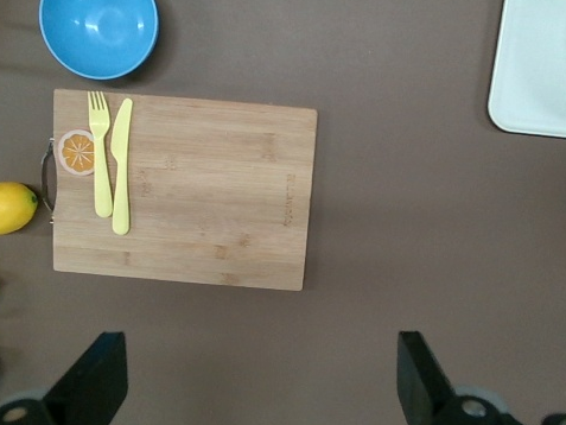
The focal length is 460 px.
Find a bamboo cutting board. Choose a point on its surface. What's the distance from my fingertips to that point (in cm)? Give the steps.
Where the fingertips would meet: at (263, 341), depth ≈ 16.4 cm
Bamboo cutting board: at (189, 190), depth ≈ 58.4 cm
Forward = object depth − fingertip depth = 58.4 − 16.4 = 42.0 cm
Right of the fingertips ≈ -12.0 cm
Down from the fingertips ≈ -3.3 cm
Straight-line distance = √(forward² + right² + down²) = √(42.0² + (-12.0)² + (-3.3)²) = 43.8 cm
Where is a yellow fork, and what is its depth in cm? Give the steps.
Pixel: (100, 154)
Opposite edges: (98, 92), (105, 218)
Span in the image = √((105 − 98)² + (218 − 92)²) = 126 px
True span ≈ 15.8 cm
Distance from the camera = focal length × true span ÷ span in the image = 460 × 15.8 ÷ 126 = 57.7 cm
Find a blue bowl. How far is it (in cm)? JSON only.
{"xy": [100, 17], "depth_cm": 55.4}
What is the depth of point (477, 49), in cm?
57.2
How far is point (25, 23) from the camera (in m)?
0.568
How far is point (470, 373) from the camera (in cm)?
62.8
